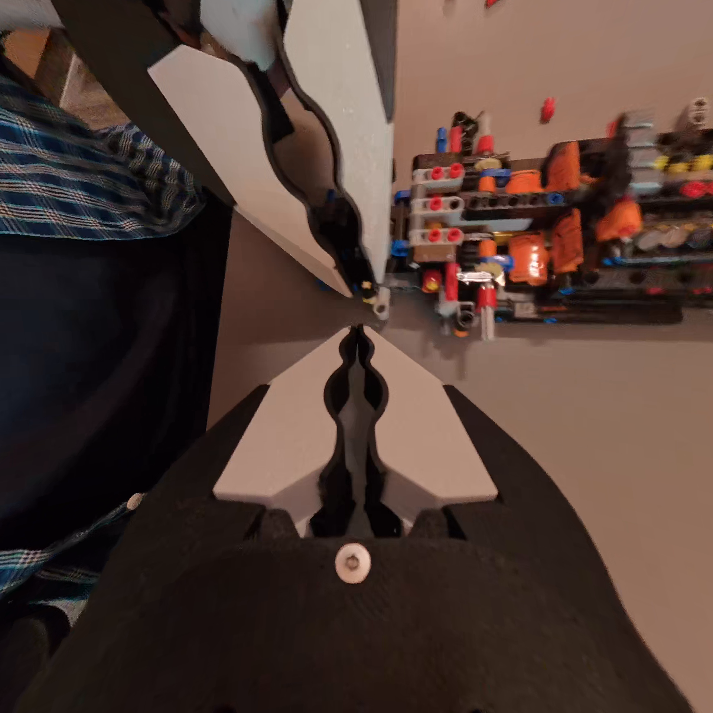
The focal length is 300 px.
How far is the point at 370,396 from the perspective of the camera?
0.110 m

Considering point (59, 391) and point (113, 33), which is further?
point (59, 391)

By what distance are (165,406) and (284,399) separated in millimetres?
182

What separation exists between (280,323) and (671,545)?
0.209m

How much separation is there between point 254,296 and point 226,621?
16.5 centimetres

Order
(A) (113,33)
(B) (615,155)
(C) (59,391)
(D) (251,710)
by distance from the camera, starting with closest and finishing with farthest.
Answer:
(D) (251,710), (A) (113,33), (B) (615,155), (C) (59,391)

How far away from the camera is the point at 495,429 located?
0.080 metres

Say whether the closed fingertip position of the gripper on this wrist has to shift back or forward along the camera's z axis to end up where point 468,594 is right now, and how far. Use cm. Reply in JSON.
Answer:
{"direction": "back", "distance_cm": 10.6}

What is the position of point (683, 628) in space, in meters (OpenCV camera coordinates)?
(0.131, 0.109, 0.119)

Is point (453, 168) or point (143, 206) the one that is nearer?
point (453, 168)

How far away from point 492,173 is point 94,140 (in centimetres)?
29.9

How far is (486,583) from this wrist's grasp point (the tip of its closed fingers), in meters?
0.119

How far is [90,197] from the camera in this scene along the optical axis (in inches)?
7.85

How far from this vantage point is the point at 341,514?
0.151 metres

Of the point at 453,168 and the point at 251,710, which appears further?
the point at 453,168

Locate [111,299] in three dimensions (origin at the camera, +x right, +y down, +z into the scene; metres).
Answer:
(-0.158, -0.036, 0.192)

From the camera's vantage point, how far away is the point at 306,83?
0.095 meters

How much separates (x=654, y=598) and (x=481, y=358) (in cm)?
11.8

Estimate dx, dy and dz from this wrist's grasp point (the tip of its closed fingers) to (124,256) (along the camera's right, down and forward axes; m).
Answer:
(-0.159, -0.054, 0.053)

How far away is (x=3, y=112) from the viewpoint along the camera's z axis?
0.588ft

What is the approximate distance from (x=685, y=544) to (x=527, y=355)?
97 millimetres

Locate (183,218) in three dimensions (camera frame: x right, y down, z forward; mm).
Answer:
(-139, -110, 240)

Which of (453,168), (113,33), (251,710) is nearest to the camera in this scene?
(251,710)

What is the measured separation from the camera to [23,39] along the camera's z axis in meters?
1.476

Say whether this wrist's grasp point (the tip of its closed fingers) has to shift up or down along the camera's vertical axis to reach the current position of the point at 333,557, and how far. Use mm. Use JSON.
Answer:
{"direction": "down", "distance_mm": 49}

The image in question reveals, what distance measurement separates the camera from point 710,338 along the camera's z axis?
0.445 ft

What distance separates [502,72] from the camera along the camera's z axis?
17.8 centimetres
